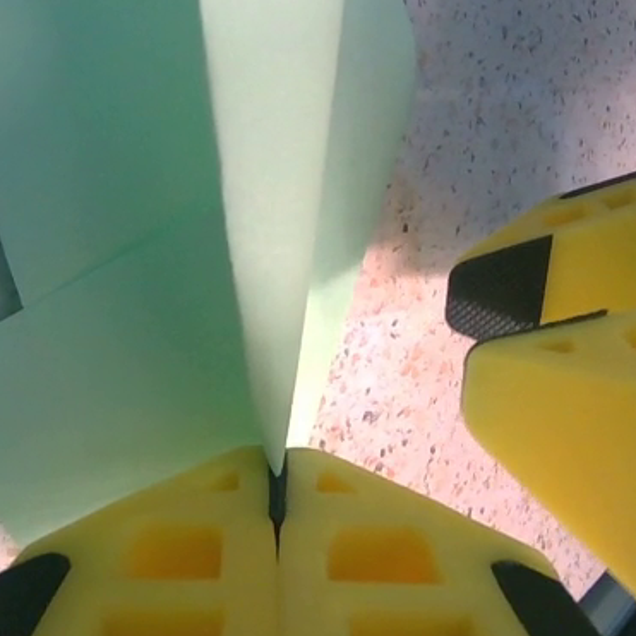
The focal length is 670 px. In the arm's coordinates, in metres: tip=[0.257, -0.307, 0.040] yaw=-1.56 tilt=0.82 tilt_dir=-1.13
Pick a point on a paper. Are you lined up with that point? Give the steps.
Paper: pixel (165, 18)
Spot straight below the gripper: (162, 420)
Gap right in the picture ≈ 0.003 m
Gap up in the picture ≈ 0.066 m
Picture right, in the arm's axes = (cos(yaw), sin(yaw)) = (cos(-1.56), sin(-1.56)) = (0.011, -1.000)
Picture up, in the arm's axes = (-sin(yaw), cos(yaw)) = (1.000, 0.011)
Move = gap right * picture right + gap up * picture up = 0.003 * (0.011, -1.000) + 0.066 * (1.000, 0.011) = (0.066, -0.002) m
New position = tip + move = (0.257, -0.307) + (0.066, -0.002) = (0.323, -0.309) m
Length of the move = sqrt(0.066^2 + (-0.002)^2) = 0.066 m
Lined up (within 0.02 m)? 0.066 >= 0.02, so no
